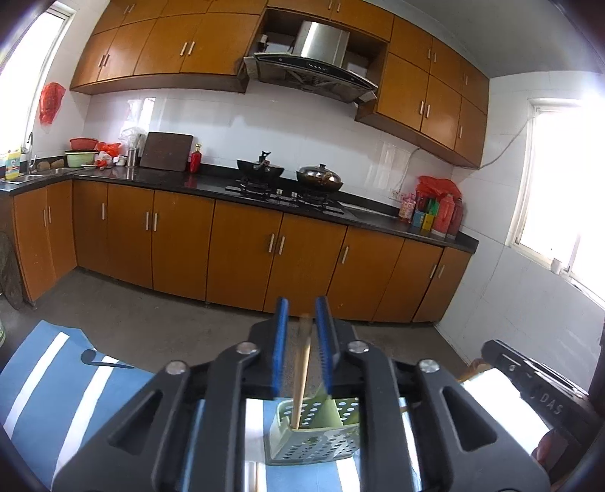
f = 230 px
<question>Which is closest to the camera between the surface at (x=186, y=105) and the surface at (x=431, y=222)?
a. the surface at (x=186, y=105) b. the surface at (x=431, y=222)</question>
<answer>a.</answer>
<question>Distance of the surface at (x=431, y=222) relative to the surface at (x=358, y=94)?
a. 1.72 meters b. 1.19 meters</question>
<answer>b.</answer>
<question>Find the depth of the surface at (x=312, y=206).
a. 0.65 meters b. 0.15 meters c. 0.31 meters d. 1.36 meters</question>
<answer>d.</answer>
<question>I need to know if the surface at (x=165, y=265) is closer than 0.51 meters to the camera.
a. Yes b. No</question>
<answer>b.</answer>
